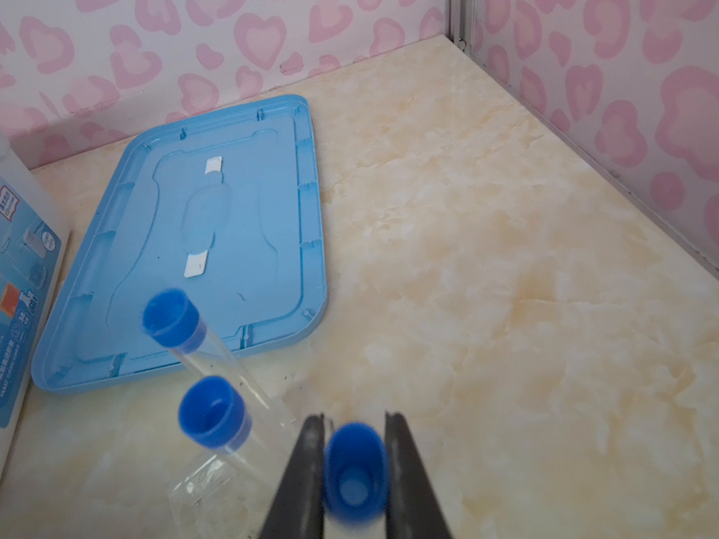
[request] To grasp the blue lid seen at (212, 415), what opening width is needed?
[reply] About 0.8 in
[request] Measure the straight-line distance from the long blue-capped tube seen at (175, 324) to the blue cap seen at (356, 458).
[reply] About 2.9 in
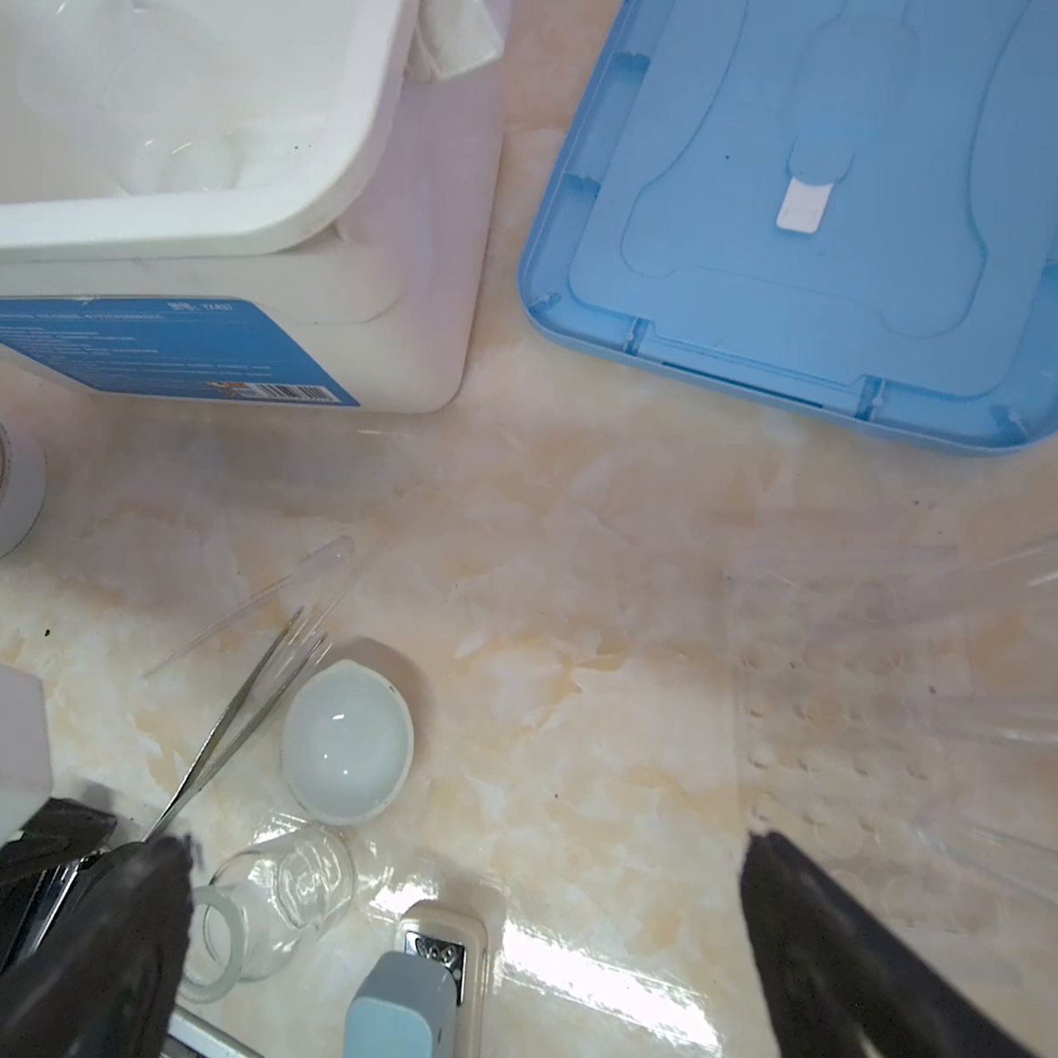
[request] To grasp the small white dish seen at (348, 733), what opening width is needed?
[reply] About 2.5 in
